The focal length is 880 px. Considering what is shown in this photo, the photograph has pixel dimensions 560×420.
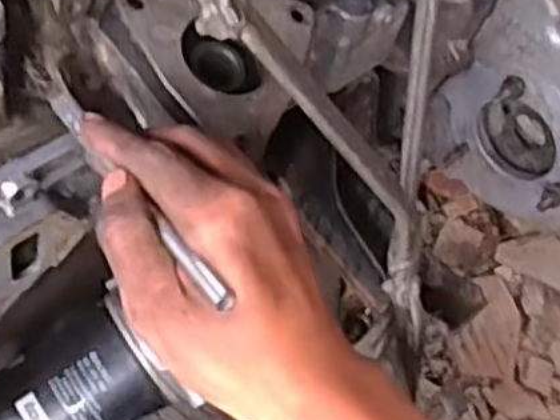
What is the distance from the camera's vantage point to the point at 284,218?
341 mm

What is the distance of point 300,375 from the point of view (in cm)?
32.5

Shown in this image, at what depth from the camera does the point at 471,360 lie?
2.737 ft

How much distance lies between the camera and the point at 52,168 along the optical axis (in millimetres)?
408

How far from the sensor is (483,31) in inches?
24.16

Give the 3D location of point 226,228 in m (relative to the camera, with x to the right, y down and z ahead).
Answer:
(-0.019, 0.007, 0.319)

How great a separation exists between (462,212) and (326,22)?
0.47 metres

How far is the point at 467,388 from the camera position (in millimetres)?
825

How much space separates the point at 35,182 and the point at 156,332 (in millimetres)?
106

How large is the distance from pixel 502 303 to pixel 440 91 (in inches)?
11.42

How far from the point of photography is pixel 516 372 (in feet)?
2.72

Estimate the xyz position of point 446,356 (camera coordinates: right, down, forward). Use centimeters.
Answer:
(16.0, 14.1, 84.0)

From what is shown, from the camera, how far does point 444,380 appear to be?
2.718 ft

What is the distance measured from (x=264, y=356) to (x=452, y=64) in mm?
371

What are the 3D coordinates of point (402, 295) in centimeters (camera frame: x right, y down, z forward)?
(5.1, 3.5, 36.3)

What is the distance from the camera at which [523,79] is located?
0.60m

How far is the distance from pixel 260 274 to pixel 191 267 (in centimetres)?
2.6
